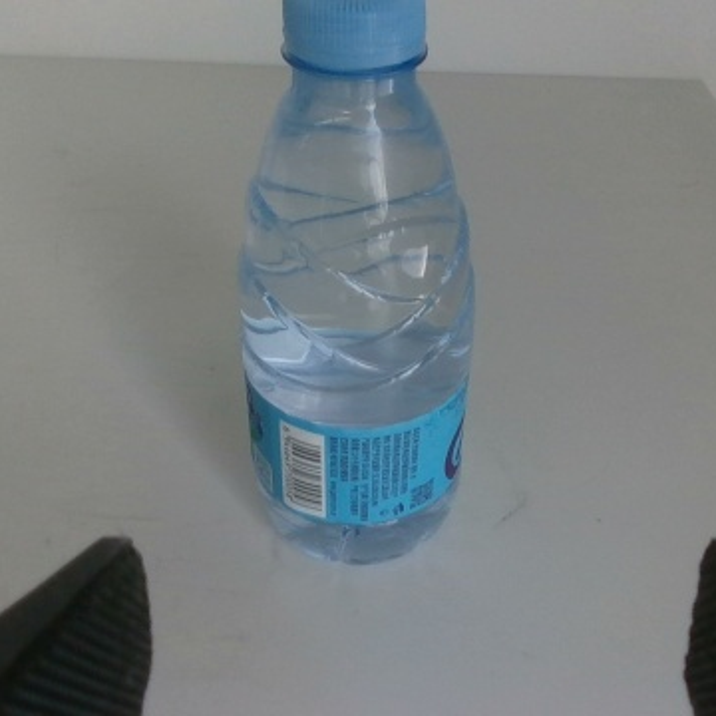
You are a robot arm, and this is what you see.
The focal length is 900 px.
Prompt: Compute the distance along the gripper's forward axis from the finger tips to the bottle. (Unit: centimetres) Reply in plain English.
Response: About 11.0cm along the axis.

Prompt: how much sideways and how much vertical for the gripper to target the bottle
(Unit: centimetres) Reply in plain English.
Response: Roughly 1.2cm to the left and 1.2cm up.

Prompt: Along the tool's pointing axis, how far past the tip is the blue cap? (Unit: centimetres) Reply in plain English.
Response: The blue cap is 10.2cm ahead.

Prompt: Side of the blue cap with respect to the end effector: left or right? Reply in plain English.
Response: Going by the photo, left.

Prompt: Gripper frame: the blue cap's up/down offset from the tool axis? (Unit: centimetres) Reply in plain English.
Response: Should be 6.8cm up.

